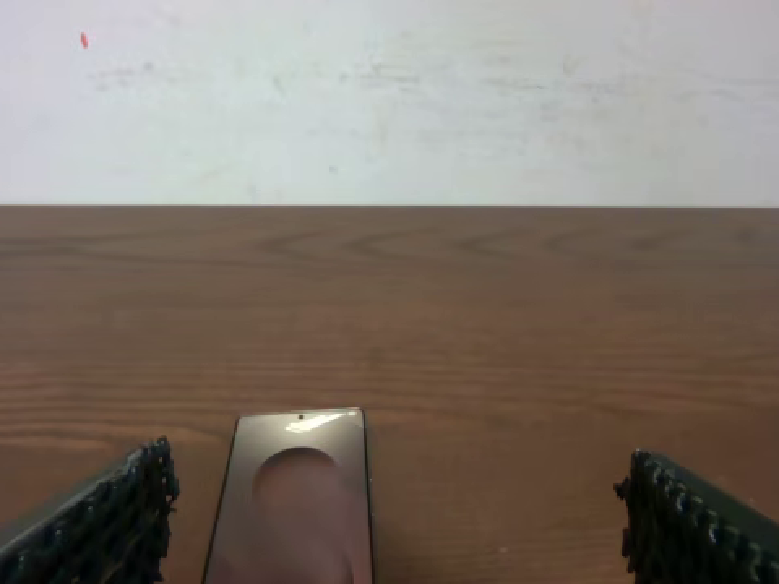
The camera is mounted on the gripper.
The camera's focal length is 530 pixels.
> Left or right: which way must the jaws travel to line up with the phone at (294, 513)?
Left
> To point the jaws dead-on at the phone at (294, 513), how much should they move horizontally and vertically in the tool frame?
Left 6.0 cm; down 15.0 cm
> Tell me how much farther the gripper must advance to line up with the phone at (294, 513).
12.4 cm
